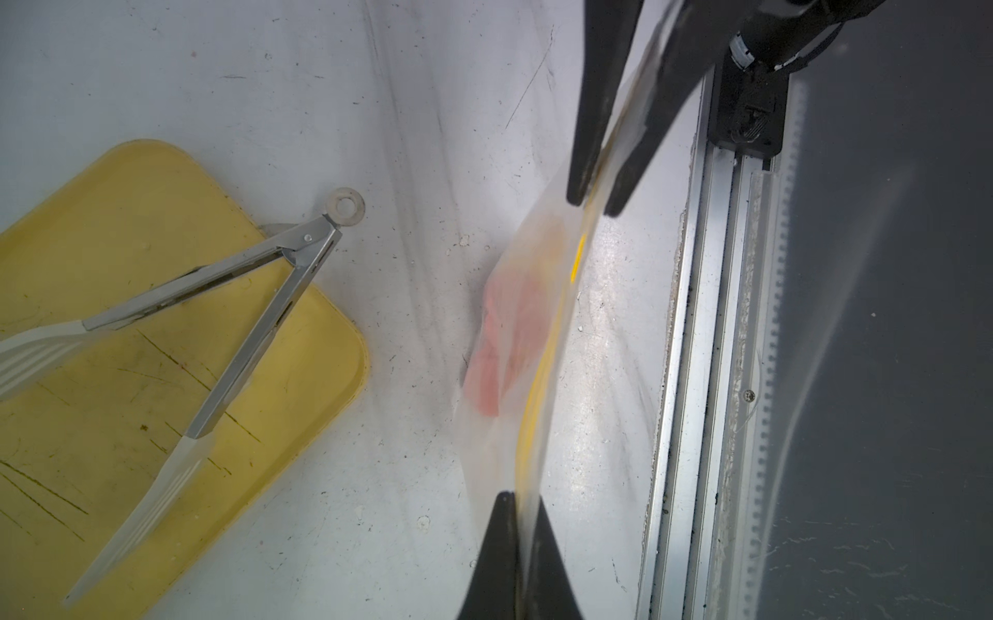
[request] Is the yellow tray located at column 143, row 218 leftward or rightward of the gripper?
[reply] left
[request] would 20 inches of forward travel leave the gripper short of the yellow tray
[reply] No.
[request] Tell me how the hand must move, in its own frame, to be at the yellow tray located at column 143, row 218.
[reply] Left: 9.7 inches, up: 1.4 inches and forward: 6.8 inches.
